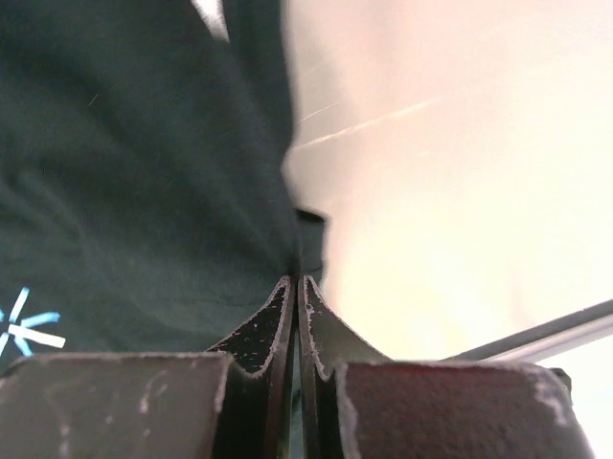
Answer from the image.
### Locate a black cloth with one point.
x=124, y=191

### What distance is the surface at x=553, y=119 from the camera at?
7.9 inches

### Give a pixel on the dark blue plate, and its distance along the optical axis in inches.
no dark blue plate visible

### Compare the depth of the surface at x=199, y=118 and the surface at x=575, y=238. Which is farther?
the surface at x=575, y=238

